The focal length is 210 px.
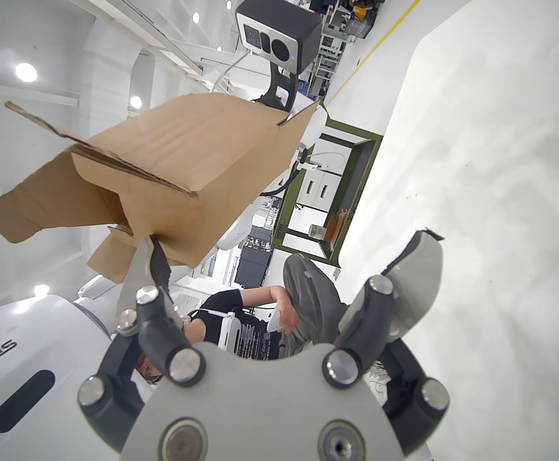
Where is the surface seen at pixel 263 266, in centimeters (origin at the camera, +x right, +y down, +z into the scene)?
(-13.9, 85.1, 412.3)

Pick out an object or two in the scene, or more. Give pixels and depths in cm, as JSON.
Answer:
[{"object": "black bracket", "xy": [280, 88], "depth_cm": 23.1}]

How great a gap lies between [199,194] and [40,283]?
188.87 inches

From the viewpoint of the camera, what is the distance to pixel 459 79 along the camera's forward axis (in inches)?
11.50

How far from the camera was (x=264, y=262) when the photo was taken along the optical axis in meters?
4.12

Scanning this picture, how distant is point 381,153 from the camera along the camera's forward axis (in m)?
0.51

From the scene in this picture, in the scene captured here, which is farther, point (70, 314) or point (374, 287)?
point (70, 314)

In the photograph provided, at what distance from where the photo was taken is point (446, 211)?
0.28m

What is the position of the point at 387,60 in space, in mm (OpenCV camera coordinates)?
(1107, -1531, 1816)

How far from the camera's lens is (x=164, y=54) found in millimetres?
3590

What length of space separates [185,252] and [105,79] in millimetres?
4378

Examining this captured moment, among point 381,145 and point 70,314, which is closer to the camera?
point 70,314

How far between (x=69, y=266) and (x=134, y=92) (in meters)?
3.27

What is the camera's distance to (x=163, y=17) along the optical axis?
333.9 cm

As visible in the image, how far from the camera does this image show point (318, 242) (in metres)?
1.19

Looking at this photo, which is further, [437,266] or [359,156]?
[359,156]

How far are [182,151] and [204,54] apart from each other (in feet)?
17.46

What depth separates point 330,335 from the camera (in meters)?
0.56
